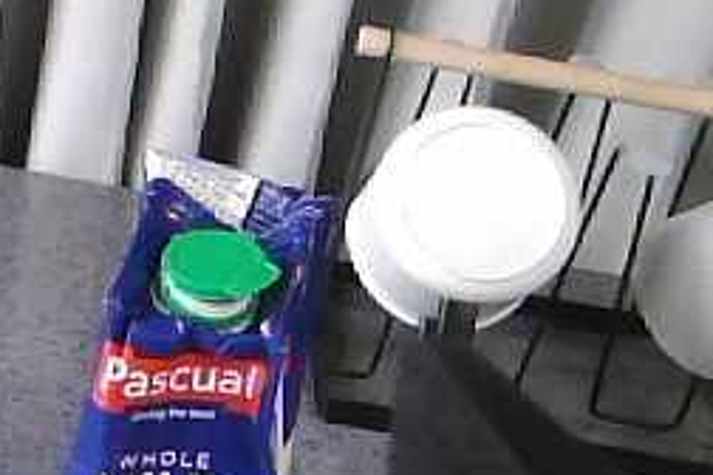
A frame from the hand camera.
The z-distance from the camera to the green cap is 40.3 centimetres.
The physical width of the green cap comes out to 3.1 centimetres.
